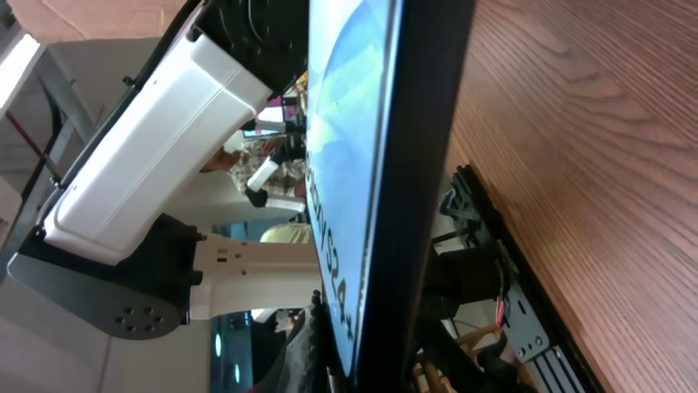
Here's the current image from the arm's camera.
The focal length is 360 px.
[request] Where along the depth axis is pixel (145, 152), counting from the camera?
[reply] 22.1 centimeters or so.
[request] quick check: pixel (654, 174) or pixel (38, 165) closer to cam?
[reply] Pixel (654, 174) is nearer.
[request] So how much further back is pixel (75, 118) than pixel (482, 243), then?
[reply] Just about 287.0 centimeters.
[request] depth from camera for pixel (17, 147)
[reply] It's roughly 293.3 centimeters from the lens.
